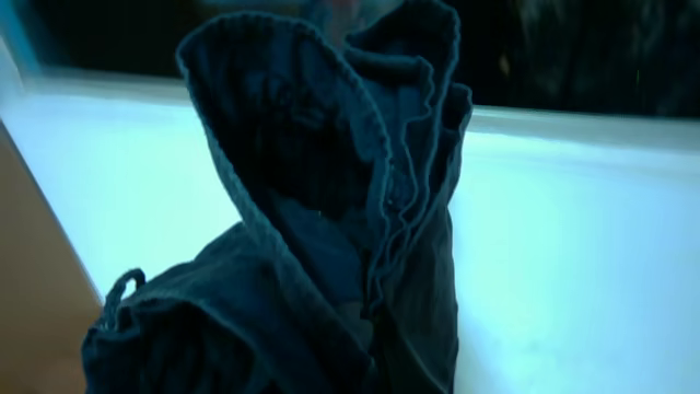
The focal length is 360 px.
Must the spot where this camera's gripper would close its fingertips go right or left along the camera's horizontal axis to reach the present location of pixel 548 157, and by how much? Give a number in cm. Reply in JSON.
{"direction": "right", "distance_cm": 15.3}

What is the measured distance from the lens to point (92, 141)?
42.6 cm

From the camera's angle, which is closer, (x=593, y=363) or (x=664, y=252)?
(x=664, y=252)

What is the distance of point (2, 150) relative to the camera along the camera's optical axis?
45.7 cm

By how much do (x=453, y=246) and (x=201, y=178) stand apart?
10.91 inches

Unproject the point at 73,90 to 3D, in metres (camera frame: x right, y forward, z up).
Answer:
(-0.318, 0.400, 0.122)

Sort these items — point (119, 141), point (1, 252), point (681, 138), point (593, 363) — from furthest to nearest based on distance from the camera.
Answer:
point (1, 252), point (119, 141), point (593, 363), point (681, 138)

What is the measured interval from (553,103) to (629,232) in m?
0.119

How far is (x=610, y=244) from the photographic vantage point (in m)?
0.290

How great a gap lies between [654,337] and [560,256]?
12.1cm

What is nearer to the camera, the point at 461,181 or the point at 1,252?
the point at 461,181

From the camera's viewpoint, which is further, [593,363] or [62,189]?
[62,189]

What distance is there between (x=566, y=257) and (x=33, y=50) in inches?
24.85

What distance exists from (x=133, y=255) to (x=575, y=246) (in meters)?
0.545

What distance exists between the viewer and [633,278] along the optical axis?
29.9 cm

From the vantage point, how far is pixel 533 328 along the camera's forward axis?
35.6cm

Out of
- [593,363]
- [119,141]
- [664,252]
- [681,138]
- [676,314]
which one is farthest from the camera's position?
[119,141]

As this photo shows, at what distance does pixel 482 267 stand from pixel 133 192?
416 millimetres

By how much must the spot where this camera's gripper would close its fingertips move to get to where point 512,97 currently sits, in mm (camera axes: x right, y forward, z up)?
(133, 199, 116)

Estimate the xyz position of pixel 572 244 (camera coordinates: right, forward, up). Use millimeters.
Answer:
(187, 300, -40)

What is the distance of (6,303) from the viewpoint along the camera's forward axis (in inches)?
18.68

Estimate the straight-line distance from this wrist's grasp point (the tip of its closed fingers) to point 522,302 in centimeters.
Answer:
30.7

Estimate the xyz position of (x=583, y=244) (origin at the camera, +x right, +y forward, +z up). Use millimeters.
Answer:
(194, 297, -40)

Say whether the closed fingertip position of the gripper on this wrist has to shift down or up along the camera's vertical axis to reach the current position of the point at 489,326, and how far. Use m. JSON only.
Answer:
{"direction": "down", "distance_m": 0.102}

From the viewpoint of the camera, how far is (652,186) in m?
0.260

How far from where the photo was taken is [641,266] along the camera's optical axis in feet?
0.957

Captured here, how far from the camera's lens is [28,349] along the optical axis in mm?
506
